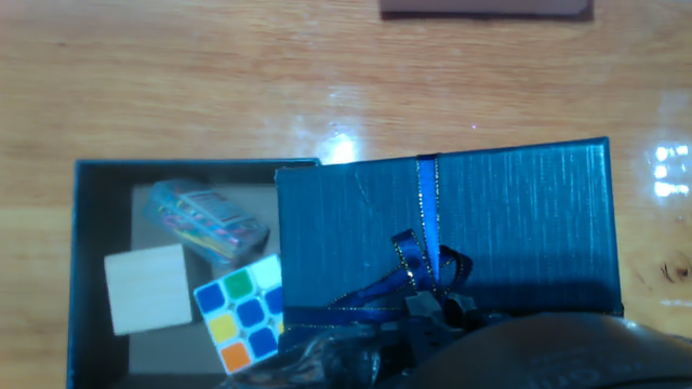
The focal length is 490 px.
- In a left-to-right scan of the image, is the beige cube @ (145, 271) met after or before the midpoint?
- before
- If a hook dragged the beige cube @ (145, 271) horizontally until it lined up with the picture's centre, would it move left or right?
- right
